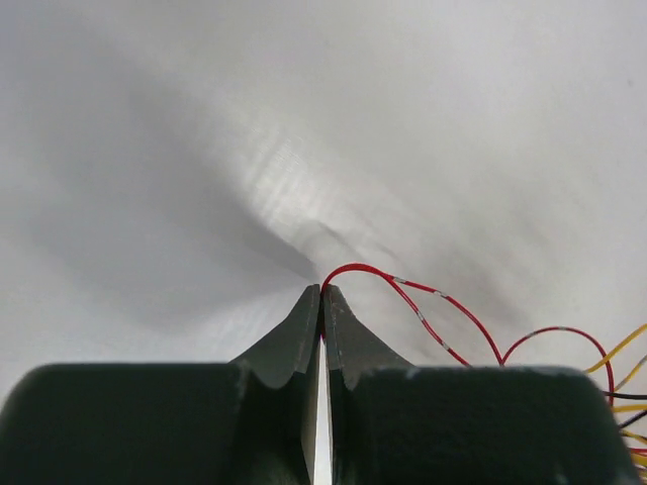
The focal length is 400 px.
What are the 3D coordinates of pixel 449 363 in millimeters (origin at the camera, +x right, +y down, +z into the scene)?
(63, 58, 202)

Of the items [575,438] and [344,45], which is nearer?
[575,438]

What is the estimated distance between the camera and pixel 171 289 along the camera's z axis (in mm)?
141

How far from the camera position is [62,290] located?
0.422ft

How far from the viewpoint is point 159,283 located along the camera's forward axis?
139 millimetres

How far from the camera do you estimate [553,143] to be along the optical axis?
181mm

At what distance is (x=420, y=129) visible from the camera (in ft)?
0.509

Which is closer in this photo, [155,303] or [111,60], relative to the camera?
[111,60]

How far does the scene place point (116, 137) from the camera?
0.395 ft

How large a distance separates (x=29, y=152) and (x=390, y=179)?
0.394 feet

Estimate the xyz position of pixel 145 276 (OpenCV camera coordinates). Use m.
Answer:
(-0.062, 0.009, 0.136)

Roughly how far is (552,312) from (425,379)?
0.726 ft

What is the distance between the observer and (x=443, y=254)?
178 millimetres

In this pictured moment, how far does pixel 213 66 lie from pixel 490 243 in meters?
0.140

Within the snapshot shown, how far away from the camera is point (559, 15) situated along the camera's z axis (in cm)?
16.1

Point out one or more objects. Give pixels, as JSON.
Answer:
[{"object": "red wire", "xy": [413, 285]}]

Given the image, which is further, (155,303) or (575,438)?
(155,303)

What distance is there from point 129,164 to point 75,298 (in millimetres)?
49
